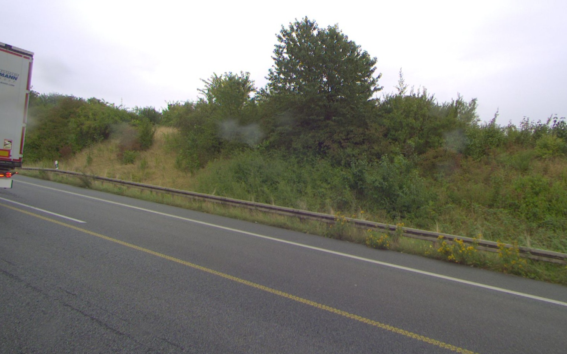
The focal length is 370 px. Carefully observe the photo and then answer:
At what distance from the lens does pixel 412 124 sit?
22.1 meters

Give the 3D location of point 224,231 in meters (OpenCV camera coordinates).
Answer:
(-1.79, 1.60, 11.50)

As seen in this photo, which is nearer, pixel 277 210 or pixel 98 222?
pixel 98 222

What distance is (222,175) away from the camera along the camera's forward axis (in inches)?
901

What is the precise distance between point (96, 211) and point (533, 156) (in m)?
19.5

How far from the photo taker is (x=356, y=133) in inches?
852

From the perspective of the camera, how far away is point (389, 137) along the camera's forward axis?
21782 millimetres

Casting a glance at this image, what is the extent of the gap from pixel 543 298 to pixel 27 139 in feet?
42.1

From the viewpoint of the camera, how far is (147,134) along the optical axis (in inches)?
1335

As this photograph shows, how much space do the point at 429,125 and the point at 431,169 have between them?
2.42 metres

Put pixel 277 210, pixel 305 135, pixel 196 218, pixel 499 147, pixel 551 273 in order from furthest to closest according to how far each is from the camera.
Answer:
pixel 305 135 > pixel 499 147 > pixel 277 210 > pixel 196 218 > pixel 551 273

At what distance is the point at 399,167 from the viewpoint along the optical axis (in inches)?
781

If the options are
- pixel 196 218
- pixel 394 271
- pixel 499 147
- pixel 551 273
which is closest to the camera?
pixel 394 271

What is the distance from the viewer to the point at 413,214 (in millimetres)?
15466

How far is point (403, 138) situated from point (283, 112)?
29.2 feet

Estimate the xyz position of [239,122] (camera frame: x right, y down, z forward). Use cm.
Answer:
(-318, -388, 2799)

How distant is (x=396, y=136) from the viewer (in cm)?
2127

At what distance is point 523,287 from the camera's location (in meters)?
8.09

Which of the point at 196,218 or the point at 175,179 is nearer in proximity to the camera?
the point at 196,218

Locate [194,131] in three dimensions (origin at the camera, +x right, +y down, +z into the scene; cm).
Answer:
(-637, -312, 2760)

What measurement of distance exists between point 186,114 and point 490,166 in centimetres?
2266

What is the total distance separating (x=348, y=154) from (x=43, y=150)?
100ft

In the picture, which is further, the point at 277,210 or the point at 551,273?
the point at 277,210
